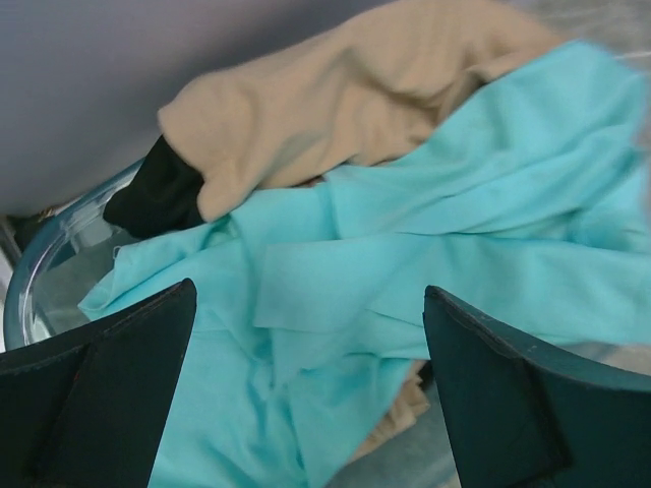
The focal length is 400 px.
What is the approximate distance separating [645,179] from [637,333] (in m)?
0.090

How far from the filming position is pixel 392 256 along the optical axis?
9.00 inches

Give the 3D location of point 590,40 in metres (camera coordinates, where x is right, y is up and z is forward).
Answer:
(0.230, 0.179, 0.340)

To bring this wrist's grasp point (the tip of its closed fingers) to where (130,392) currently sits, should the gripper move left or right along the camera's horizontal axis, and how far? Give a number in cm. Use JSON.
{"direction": "left", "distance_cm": 4.4}

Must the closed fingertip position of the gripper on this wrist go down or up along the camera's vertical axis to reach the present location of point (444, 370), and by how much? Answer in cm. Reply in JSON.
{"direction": "down", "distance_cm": 2.1}

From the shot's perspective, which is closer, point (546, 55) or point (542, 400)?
point (542, 400)

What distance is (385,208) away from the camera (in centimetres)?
24.2

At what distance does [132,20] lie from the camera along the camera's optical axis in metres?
0.203

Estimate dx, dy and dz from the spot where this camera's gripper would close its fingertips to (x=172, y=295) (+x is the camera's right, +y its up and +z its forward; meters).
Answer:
(-0.043, 0.002, -0.020)

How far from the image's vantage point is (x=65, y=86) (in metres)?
0.220

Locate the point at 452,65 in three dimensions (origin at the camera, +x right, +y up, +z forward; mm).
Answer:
(78, 110, 241)

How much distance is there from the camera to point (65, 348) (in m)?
0.084

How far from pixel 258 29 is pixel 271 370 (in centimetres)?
21.9

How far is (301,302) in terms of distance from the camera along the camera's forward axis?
0.210 m

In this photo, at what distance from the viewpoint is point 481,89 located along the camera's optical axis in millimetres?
243

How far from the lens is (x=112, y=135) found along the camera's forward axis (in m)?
0.289

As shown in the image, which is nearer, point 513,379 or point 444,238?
point 513,379

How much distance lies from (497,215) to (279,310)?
0.146 metres

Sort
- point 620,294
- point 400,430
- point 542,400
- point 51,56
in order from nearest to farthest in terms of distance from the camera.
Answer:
point 542,400 → point 51,56 → point 620,294 → point 400,430

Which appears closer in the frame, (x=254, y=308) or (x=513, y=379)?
(x=513, y=379)

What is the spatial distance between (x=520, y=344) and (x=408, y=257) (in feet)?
0.499

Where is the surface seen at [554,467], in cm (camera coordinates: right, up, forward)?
(4.0, -3.8, 6.7)

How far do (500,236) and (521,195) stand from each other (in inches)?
1.16

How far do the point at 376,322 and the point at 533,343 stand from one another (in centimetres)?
16.3

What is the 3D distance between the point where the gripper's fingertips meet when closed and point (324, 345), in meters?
0.076

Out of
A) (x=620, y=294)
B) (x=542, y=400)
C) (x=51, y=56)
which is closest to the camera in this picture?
(x=542, y=400)

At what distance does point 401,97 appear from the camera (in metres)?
0.251
